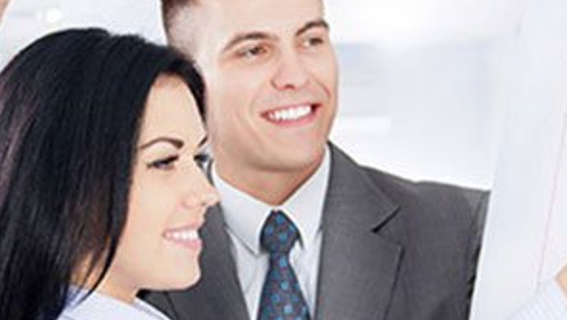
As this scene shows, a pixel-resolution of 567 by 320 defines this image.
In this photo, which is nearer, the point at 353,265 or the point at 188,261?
the point at 188,261

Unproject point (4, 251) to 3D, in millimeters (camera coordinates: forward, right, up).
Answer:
(1327, -296, -98)

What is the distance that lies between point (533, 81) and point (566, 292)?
49 centimetres

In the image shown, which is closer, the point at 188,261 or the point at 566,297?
the point at 566,297

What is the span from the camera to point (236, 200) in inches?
72.9

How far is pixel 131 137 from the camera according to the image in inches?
52.7

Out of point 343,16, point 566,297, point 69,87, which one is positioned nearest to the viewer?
point 566,297

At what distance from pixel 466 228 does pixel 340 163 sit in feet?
0.69

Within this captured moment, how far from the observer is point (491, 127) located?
409 cm

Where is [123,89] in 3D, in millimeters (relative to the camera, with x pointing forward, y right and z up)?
(1354, -172, 76)

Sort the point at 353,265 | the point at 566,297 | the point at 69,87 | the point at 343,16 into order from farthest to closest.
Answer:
the point at 343,16 → the point at 353,265 → the point at 69,87 → the point at 566,297

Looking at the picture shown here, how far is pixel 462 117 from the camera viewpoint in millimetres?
4088

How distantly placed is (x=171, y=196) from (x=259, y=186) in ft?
1.73

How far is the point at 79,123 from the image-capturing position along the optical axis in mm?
1332

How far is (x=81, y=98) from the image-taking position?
1347 millimetres

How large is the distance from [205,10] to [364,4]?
212 centimetres

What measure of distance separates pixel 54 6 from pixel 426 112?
1.24 meters

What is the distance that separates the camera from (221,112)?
1.92 meters

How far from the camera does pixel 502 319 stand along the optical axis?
153 cm

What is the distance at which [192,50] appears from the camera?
6.43ft

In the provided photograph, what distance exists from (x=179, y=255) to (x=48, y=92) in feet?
0.74

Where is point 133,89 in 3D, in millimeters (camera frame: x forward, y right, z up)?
(1359, -162, 76)

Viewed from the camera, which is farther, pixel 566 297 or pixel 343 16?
pixel 343 16
